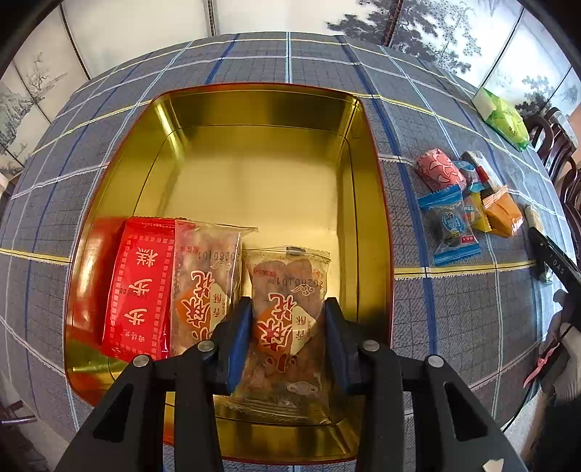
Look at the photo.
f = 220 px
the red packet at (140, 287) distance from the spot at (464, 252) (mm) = 236
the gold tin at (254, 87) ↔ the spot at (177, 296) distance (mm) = 161
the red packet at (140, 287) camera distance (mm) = 119
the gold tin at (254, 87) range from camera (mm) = 142
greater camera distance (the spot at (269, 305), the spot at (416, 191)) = spot at (416, 191)
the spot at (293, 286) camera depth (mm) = 111
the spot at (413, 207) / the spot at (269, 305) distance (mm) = 143
